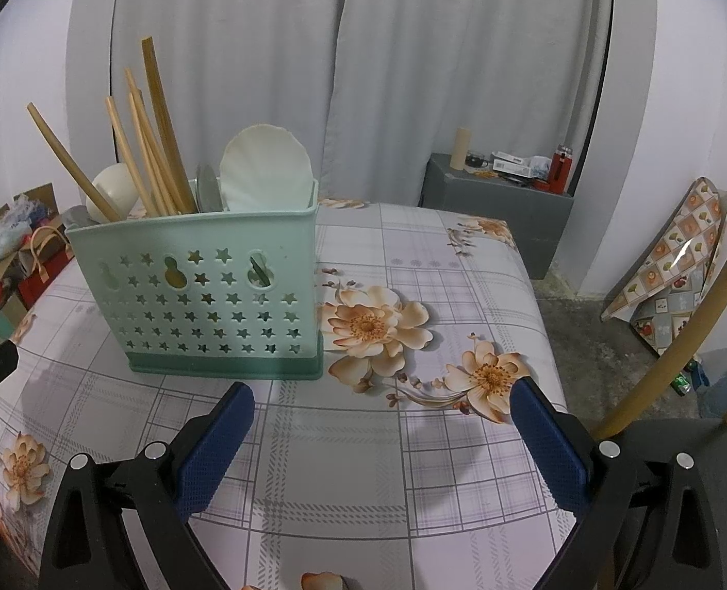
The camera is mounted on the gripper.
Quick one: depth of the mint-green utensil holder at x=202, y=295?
19.0 cm
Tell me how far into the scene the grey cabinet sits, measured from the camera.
100.7 cm
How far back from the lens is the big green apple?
Not in the image
